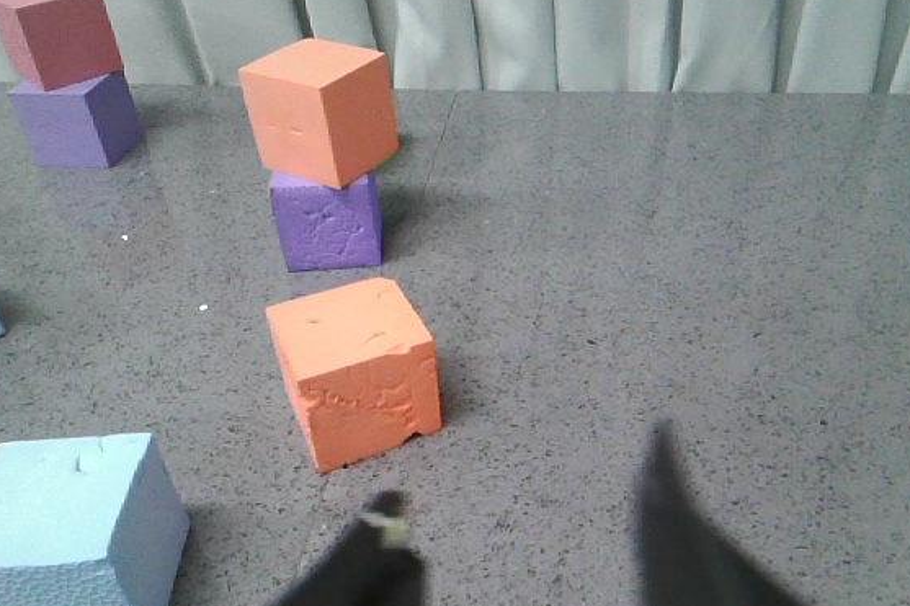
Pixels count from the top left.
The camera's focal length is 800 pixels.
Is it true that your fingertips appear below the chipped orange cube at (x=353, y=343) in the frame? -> yes
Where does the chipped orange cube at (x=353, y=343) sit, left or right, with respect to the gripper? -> left
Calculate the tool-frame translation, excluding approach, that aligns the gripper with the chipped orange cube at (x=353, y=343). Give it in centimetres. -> left 7.5, then down 6.4
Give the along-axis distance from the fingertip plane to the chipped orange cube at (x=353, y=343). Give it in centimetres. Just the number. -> 23.7
